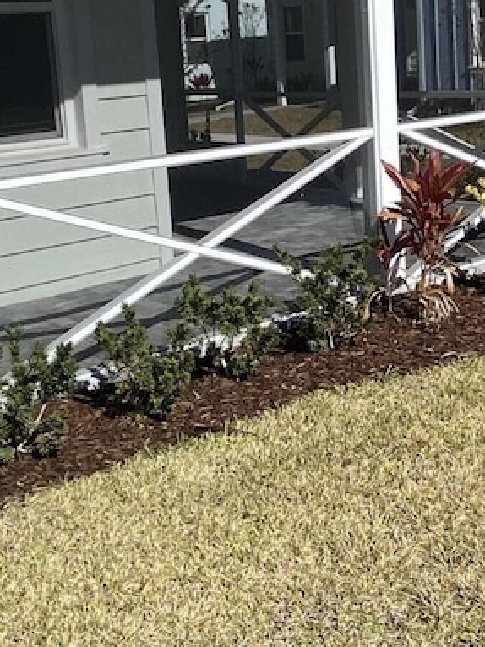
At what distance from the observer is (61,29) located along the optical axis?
22.9 feet

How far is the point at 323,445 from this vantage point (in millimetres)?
4539

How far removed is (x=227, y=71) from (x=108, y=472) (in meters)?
7.72

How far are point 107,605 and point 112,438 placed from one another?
4.64 feet

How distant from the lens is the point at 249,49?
11649 mm

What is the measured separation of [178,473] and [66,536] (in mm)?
599

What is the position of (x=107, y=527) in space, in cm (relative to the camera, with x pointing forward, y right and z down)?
(396, -48, 72)

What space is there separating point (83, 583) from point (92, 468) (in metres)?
0.97

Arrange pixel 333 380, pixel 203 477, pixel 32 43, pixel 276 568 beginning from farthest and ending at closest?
pixel 32 43
pixel 333 380
pixel 203 477
pixel 276 568

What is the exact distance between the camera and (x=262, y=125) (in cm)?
1164

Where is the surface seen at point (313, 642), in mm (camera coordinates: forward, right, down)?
(3130, 206, 900)

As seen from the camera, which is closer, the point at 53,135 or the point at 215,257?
the point at 215,257

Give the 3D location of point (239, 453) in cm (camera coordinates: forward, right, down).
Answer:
(453, -1, 53)

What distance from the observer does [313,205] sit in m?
10.2

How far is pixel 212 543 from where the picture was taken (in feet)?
12.4

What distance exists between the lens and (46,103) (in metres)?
7.14

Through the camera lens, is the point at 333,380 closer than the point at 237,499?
No

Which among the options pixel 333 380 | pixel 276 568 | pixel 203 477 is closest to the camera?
pixel 276 568

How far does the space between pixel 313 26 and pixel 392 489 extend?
8.95m

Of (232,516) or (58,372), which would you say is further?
(58,372)

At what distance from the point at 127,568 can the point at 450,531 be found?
1089mm

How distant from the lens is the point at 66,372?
4.70m

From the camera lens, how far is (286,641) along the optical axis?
3.15 m
